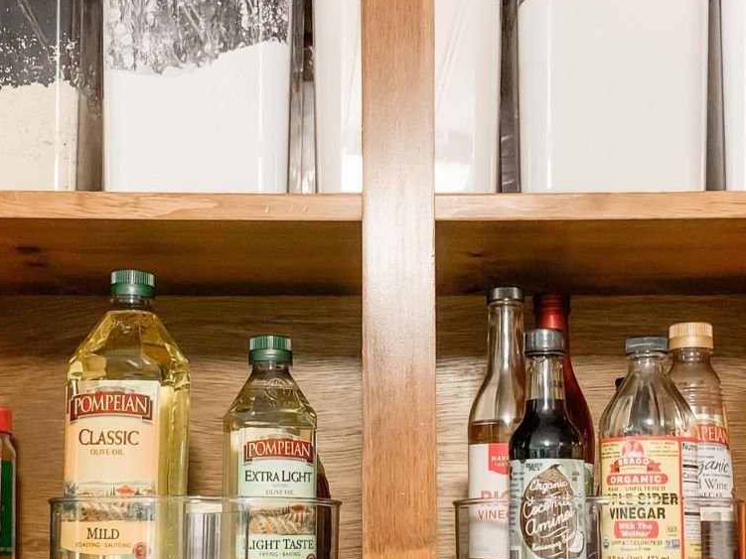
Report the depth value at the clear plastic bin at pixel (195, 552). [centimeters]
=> About 123.8 cm.
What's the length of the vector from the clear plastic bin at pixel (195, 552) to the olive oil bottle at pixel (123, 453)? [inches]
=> About 3.8 in.
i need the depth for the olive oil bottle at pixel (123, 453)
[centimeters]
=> About 123.7 cm.
